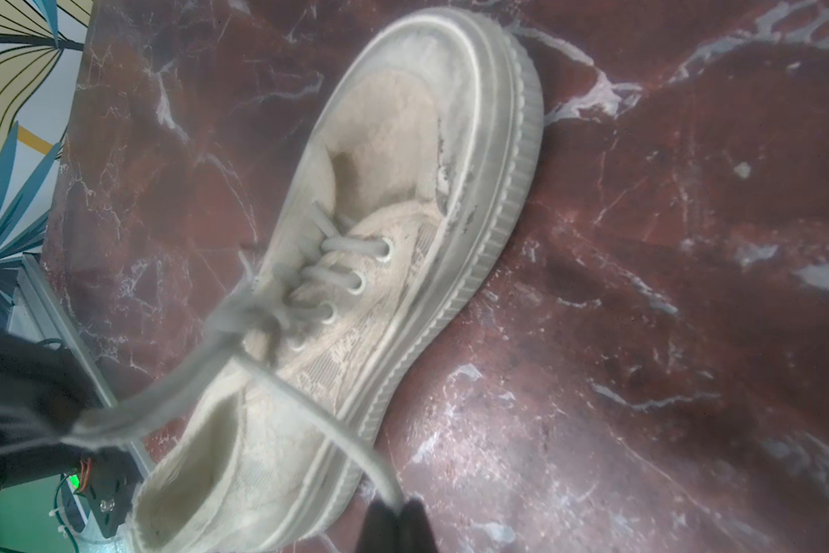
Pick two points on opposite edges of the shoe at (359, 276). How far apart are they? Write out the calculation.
Physical size ≈ 22.2 cm
Opposite edges: (213, 551), (495, 24)
Size in pixels = √((495 - 213)² + (551 - 24)²) = 598 px
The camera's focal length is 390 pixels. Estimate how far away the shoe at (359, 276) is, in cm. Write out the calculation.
Depth = focal length · physical size / size in pixels = 390 · 22.2 / 598 = 14.5 cm
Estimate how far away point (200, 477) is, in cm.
17.0
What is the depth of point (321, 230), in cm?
15.8
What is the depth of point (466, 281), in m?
0.159
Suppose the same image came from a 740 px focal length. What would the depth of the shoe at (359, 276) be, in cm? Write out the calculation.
Depth = focal length · physical size / size in pixels = 740 · 22.2 / 598 = 27.5 cm
